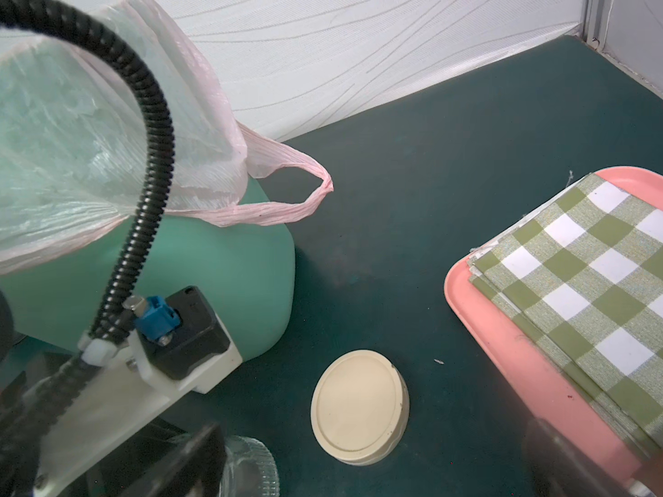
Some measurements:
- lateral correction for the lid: Left
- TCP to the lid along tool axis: 107 mm
